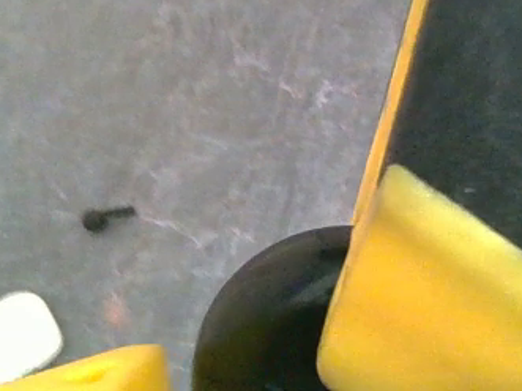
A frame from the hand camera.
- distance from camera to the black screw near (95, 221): 38.8 centimetres.
